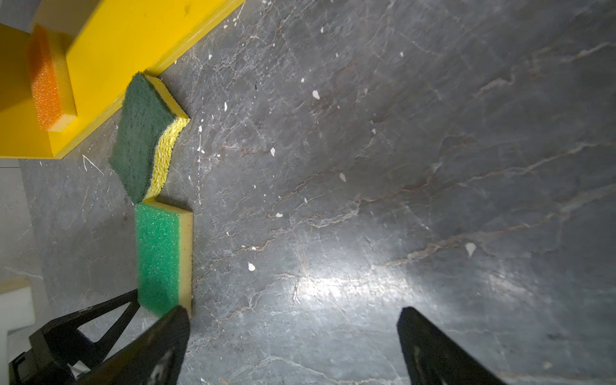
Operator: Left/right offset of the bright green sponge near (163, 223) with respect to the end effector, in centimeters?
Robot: left: 13 cm
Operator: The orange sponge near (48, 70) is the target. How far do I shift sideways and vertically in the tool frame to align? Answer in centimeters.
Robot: left: 32 cm and up: 10 cm
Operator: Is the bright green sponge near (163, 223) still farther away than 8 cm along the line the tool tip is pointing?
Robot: yes
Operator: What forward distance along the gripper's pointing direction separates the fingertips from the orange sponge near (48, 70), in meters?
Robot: roughly 0.27 m
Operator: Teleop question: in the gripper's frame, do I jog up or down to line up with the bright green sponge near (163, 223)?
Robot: down
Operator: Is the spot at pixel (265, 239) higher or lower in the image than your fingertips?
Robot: higher
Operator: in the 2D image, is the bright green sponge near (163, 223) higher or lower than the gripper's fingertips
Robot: higher
